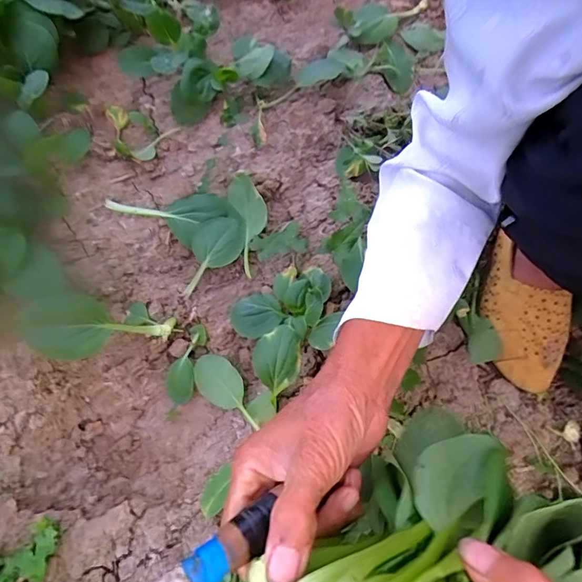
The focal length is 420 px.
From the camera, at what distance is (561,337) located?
1.480ft

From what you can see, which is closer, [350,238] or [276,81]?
[350,238]

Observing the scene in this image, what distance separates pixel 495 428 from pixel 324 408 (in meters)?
0.302

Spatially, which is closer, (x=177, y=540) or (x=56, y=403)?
(x=177, y=540)

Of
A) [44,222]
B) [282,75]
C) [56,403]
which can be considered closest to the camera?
[56,403]

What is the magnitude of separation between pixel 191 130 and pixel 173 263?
0.199 m

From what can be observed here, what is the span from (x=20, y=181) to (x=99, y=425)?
0.318 metres

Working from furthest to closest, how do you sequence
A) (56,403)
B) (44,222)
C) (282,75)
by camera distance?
1. (282,75)
2. (44,222)
3. (56,403)

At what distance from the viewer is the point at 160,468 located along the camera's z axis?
475mm

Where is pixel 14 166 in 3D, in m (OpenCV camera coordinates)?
(-0.344, -0.156, 0.525)

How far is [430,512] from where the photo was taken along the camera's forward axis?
224mm

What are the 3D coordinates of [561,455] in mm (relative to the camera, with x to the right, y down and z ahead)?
(286, 174, 445)

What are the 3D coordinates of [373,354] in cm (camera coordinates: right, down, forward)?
(5.3, 4.0, 26.7)

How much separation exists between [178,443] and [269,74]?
1.626 feet

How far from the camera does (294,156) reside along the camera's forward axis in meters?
0.574

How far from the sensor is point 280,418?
0.833 ft

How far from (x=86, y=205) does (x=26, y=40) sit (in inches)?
8.44

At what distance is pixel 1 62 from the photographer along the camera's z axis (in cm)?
55.2

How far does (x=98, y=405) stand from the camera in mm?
507

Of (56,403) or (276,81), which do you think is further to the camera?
(276,81)

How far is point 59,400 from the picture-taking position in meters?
0.489

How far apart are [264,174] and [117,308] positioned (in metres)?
0.259

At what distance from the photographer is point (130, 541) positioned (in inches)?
16.65
